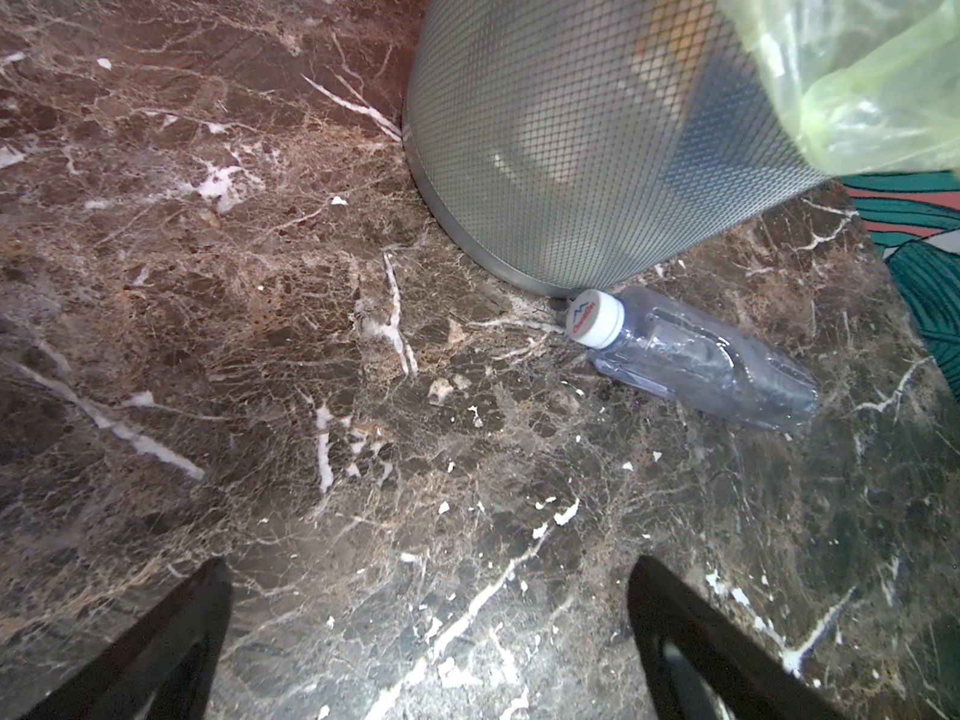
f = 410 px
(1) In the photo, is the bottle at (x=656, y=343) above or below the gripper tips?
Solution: Above.
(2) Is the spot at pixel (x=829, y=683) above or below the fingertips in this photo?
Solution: Below.
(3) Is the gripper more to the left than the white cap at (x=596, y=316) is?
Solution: Yes.
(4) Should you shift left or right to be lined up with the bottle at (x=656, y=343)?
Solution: Right.
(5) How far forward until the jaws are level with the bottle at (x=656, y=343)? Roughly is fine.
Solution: 15 centimetres.
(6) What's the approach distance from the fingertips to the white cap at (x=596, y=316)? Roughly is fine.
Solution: 16 centimetres.
